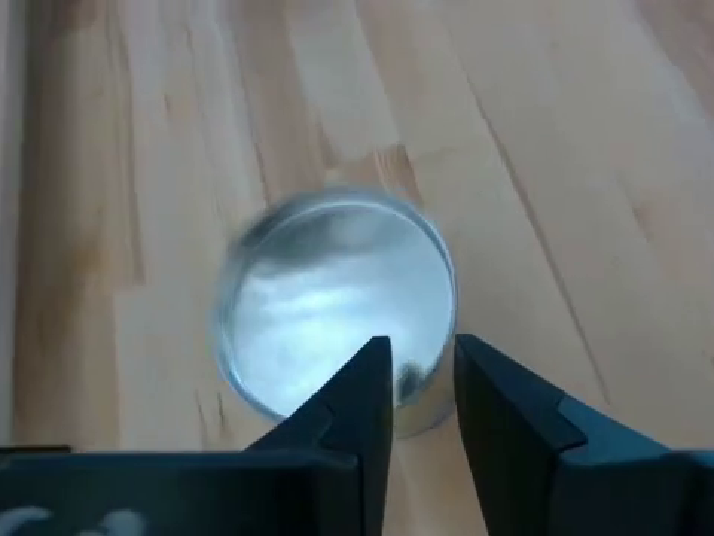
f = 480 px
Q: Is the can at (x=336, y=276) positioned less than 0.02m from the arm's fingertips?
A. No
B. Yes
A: A
